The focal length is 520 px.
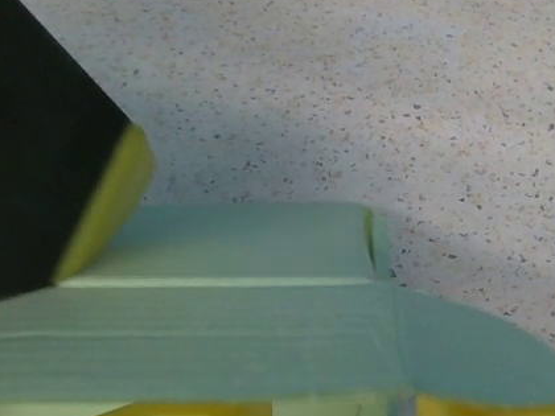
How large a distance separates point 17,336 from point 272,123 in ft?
0.700

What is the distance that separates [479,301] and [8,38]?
18.8 centimetres

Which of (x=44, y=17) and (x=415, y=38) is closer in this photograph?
(x=415, y=38)

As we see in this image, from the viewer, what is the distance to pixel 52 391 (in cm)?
7.0

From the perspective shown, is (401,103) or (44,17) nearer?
(401,103)

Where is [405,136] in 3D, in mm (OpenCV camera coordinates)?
(67, -38, 267)

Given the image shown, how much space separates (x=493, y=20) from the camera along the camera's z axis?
0.318 metres

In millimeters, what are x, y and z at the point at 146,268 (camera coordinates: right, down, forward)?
(-26, 12, 109)

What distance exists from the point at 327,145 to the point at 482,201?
8.4cm

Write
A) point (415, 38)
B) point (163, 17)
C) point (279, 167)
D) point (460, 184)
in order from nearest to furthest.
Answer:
point (460, 184)
point (279, 167)
point (415, 38)
point (163, 17)

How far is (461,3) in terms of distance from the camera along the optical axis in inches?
13.08

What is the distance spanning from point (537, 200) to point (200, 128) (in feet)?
0.584

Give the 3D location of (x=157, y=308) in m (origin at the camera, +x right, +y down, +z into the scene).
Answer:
(-0.020, 0.017, 0.092)

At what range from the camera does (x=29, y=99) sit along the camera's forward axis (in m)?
0.087

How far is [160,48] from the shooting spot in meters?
0.336

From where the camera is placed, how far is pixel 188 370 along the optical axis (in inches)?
2.86

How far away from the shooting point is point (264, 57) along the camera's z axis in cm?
31.8

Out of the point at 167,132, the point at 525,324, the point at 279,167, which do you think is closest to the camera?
the point at 525,324

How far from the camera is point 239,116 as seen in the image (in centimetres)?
29.0

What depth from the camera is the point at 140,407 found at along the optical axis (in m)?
0.076

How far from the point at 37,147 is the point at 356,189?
17.7cm

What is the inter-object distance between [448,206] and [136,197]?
0.161 metres

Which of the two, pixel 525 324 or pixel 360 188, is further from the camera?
pixel 360 188
